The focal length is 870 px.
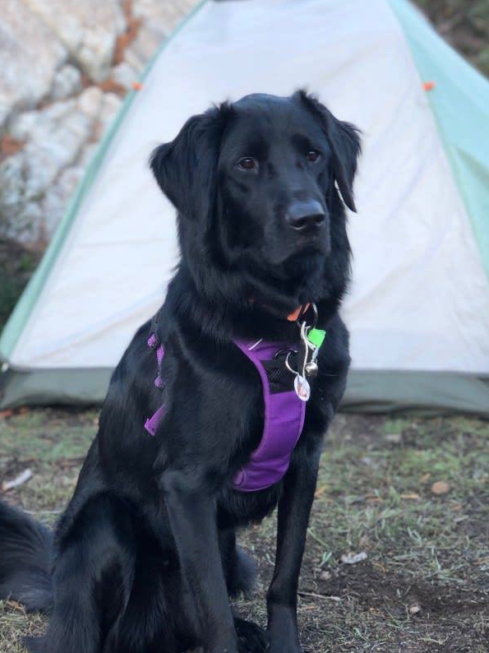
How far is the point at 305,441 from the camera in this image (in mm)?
2284

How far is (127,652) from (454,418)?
252 centimetres

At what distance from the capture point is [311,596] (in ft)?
9.34

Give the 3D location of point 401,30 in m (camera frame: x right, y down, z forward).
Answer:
(0.85, -1.60, 4.69)

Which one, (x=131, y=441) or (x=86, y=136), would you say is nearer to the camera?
(x=131, y=441)

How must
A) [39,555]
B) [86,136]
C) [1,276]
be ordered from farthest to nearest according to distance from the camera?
[86,136]
[1,276]
[39,555]

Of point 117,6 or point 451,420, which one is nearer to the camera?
point 451,420

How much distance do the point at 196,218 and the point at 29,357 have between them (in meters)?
2.61

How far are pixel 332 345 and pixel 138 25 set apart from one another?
7.49 metres

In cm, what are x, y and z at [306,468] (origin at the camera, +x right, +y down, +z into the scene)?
(17, 38, 233)

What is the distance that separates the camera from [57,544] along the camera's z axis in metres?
2.50

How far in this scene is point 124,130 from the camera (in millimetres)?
4883

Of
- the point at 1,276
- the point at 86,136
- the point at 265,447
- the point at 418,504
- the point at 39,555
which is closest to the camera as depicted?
the point at 265,447

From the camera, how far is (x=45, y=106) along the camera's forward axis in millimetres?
7798

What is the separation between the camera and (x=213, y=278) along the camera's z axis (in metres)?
2.28

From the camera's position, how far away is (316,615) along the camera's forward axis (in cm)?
271

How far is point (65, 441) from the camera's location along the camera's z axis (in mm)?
4364

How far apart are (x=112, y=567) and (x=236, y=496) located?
38cm

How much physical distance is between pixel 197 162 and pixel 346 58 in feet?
8.87

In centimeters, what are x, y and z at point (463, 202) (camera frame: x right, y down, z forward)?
(114, -64, 451)

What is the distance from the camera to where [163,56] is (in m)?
4.90

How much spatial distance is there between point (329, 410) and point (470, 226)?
250 cm
